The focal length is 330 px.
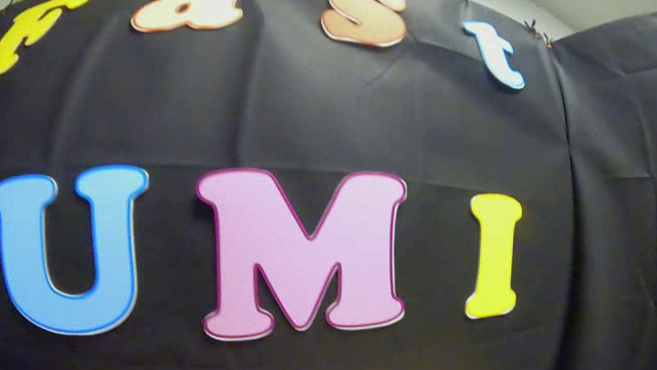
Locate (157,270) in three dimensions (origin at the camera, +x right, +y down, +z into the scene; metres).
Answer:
(-0.297, 0.150, 0.491)

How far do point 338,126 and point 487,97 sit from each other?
43.1cm

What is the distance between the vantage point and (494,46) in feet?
2.80

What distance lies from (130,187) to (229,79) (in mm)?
295

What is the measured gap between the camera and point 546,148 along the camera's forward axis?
0.78 meters

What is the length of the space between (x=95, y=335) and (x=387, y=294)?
0.58 m

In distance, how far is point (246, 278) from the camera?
0.53m

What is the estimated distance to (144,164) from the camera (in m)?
0.53

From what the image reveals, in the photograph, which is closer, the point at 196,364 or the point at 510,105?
the point at 196,364

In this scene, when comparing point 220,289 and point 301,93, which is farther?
point 301,93

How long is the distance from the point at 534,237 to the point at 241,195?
0.71 meters

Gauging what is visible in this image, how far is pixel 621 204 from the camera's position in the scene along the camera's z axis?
2.208ft

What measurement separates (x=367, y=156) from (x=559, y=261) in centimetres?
62.7

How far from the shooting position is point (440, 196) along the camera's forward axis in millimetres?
667

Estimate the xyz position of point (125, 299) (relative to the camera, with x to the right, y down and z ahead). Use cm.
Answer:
(-35.8, 20.1, 45.3)

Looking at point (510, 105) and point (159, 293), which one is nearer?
point (159, 293)

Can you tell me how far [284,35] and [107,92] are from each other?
0.40 m

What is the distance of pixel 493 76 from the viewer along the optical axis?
0.79 m

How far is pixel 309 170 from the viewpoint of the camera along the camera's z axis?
61.1cm

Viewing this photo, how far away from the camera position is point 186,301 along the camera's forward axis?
0.49m

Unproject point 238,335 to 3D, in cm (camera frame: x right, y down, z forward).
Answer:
(-16.6, 29.3, 50.3)
